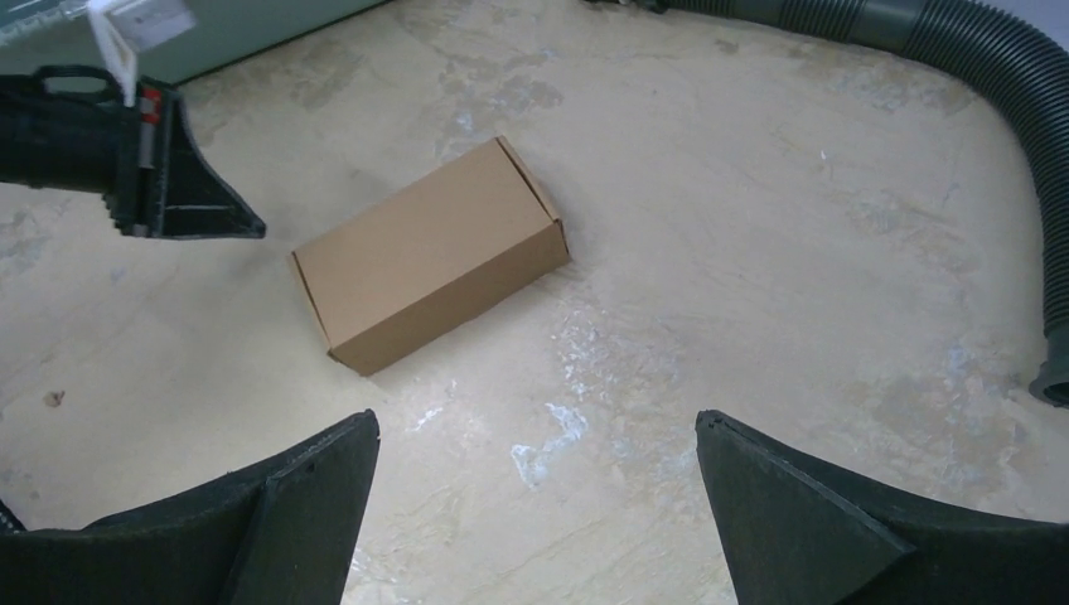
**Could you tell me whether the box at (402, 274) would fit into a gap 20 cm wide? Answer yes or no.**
yes

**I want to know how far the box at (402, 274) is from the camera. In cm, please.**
37.6 cm

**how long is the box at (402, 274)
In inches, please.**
7.0 in

